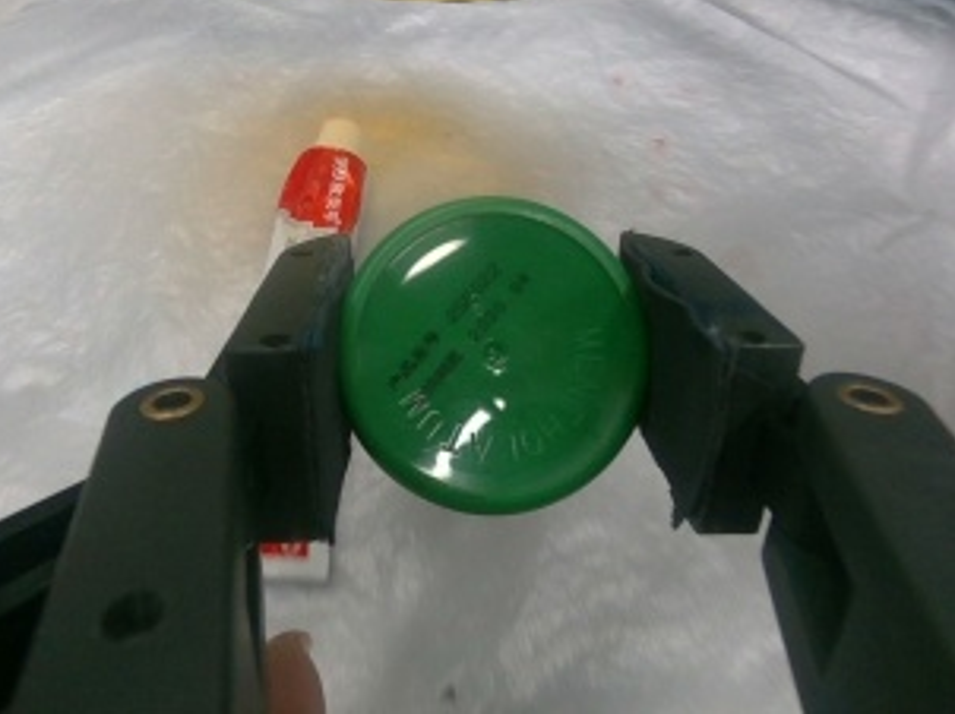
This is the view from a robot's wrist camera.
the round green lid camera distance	82mm
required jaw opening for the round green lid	37mm
